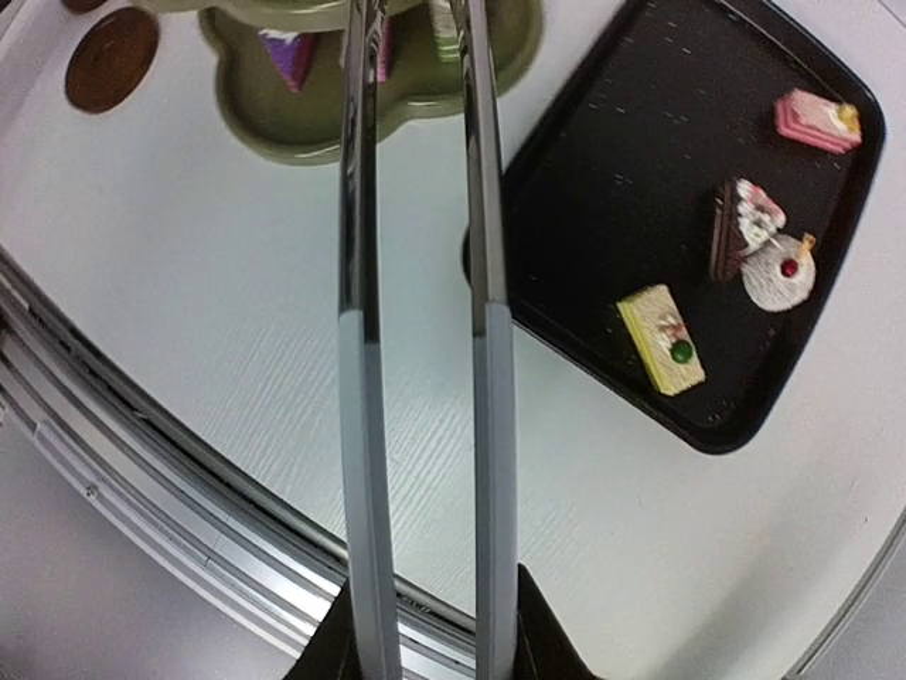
How much reach is still needed along the approach axis to get level with the black rectangular tray at (661, 116)? Report lengths in metres.
Answer: 0.277m
How much should the claw move across and up or down to aim at the black rectangular tray at (661, 116)? Report lengths in metres.
Answer: Right 0.160m, up 0.098m
